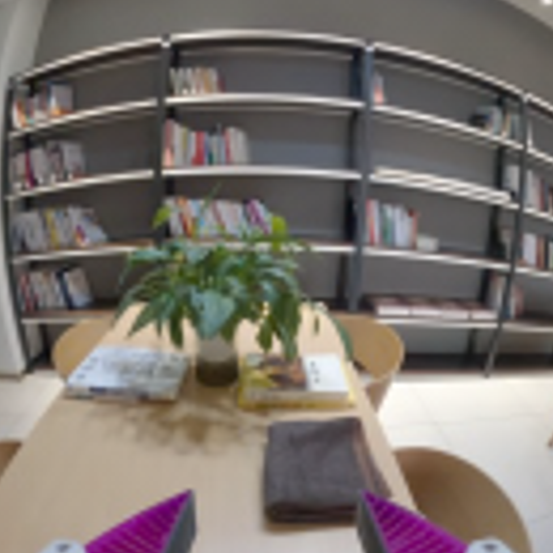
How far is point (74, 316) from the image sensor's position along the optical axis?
6.730 feet

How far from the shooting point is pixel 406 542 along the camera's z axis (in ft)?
0.308

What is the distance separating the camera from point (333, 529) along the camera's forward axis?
41.1cm

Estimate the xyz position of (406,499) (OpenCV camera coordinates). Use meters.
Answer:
(0.199, 0.323, 0.458)

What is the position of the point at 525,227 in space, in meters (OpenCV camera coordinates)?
(1.819, -0.461, 2.291)

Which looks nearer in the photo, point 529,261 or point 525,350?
point 529,261

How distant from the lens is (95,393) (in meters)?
0.682

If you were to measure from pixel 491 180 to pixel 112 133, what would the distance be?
2486 millimetres

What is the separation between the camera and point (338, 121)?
7.010ft

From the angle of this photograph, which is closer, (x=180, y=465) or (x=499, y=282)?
(x=180, y=465)

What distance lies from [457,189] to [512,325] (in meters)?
1.021

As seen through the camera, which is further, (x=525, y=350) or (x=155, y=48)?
(x=525, y=350)

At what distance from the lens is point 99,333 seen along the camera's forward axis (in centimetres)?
115.7

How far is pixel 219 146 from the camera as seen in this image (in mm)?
2001

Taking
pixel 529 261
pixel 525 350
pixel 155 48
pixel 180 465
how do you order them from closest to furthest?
1. pixel 180 465
2. pixel 155 48
3. pixel 529 261
4. pixel 525 350

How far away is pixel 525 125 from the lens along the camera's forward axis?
71.17 inches

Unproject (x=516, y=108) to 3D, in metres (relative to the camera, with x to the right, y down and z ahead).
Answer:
(1.677, -1.317, 2.020)

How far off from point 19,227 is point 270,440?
7.691 ft

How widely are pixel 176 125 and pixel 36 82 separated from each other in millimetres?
1215

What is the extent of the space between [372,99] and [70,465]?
2047mm

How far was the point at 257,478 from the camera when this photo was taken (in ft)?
1.654

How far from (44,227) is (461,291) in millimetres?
2871

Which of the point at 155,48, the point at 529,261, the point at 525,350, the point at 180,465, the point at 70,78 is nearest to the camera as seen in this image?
the point at 180,465
